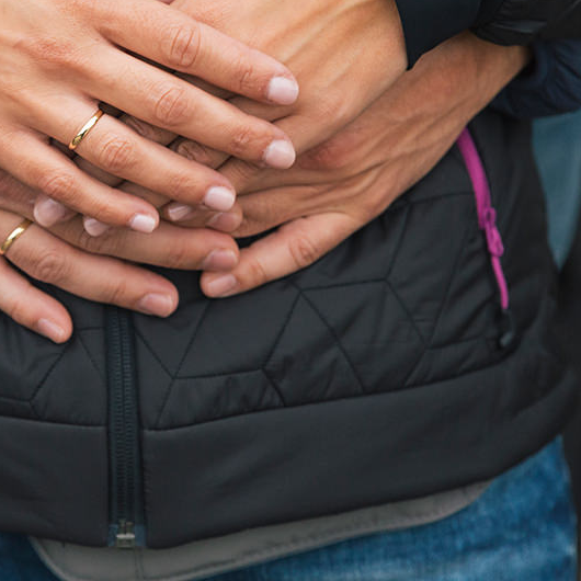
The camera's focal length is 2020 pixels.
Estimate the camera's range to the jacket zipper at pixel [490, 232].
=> 82.7 cm.
